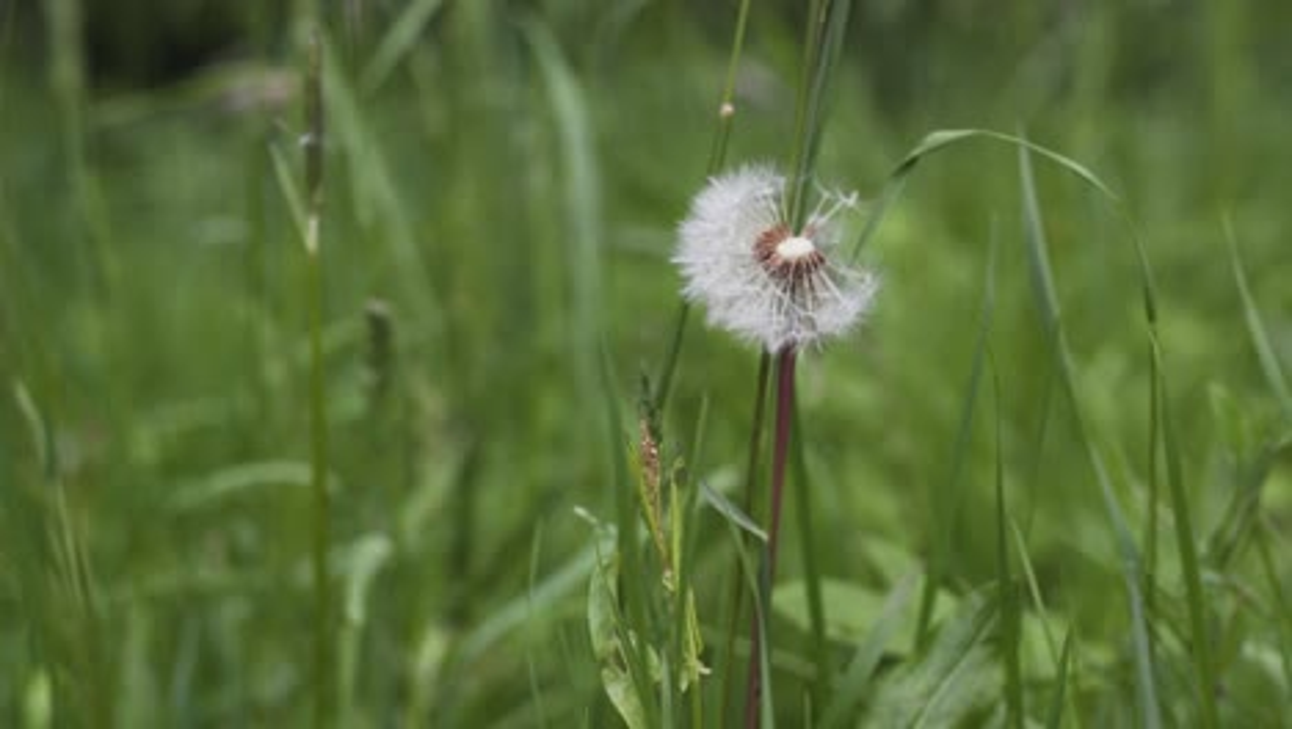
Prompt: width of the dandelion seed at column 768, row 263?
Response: 4.1 cm

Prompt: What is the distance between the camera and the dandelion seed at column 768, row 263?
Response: 47.3 cm

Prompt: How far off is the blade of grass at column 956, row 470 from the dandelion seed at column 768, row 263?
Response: 9.1 cm

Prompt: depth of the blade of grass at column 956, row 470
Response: 53.6 cm

